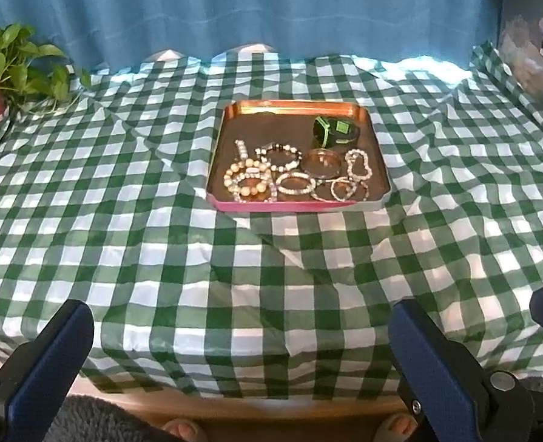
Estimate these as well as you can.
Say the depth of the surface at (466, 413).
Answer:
7.2 cm
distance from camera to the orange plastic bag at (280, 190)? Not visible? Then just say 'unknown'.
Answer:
unknown
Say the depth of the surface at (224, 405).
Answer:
71.4 cm
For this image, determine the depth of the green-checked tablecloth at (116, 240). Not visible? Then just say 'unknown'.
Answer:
45.6 cm
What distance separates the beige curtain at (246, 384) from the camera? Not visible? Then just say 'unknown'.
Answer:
unknown
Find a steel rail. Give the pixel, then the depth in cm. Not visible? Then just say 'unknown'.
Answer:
unknown
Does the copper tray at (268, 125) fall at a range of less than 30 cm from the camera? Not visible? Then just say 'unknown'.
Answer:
no
